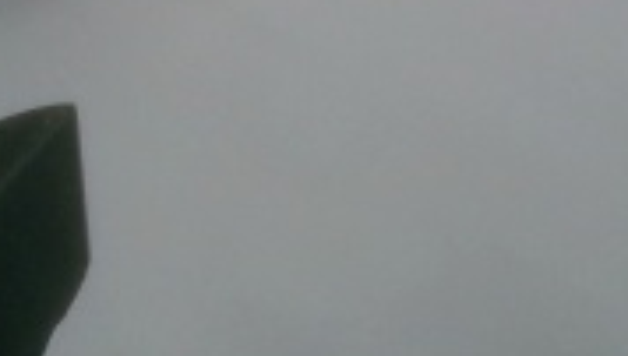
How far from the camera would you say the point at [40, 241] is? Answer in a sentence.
The camera is separated from the point at [40, 241] by 8.5 centimeters.
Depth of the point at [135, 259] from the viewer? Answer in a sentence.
The distance between the lens and the point at [135, 259] is 24.6 centimeters.
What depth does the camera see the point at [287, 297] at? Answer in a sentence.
In this image, the depth of the point at [287, 297] is roughly 23.6 centimeters.
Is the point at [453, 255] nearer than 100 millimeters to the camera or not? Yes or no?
no
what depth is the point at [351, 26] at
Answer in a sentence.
From the lens, the point at [351, 26] is about 34.4 centimeters away.
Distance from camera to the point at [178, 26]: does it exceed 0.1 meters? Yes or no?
yes
